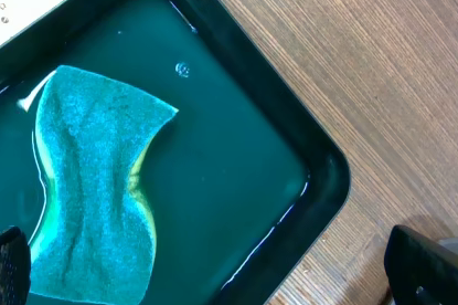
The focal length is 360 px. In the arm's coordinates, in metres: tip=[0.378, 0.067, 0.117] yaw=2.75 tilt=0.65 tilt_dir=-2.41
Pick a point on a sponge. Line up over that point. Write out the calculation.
Sponge: pixel (98, 185)
Spot straight below the gripper: (147, 205)
Offset right in the picture: about -0.024 m
Offset up in the picture: about 0.011 m
Picture right, in the arm's axes = (cos(yaw), sin(yaw)) = (cos(2.75), sin(2.75)) = (-0.924, 0.382)
Picture up, in the arm's axes = (-sin(yaw), cos(yaw)) = (-0.382, -0.924)
Move = offset right * picture right + offset up * picture up = -0.024 * (-0.924, 0.382) + 0.011 * (-0.382, -0.924) = (0.018, -0.019) m
Goal = tip + move = (0.378, 0.067) + (0.018, -0.019) = (0.396, 0.048) m
Distance to move = sqrt(0.018^2 + (-0.019)^2) = 0.026 m
Lined up already (within 0.02 m)? 0.026 >= 0.02, so no
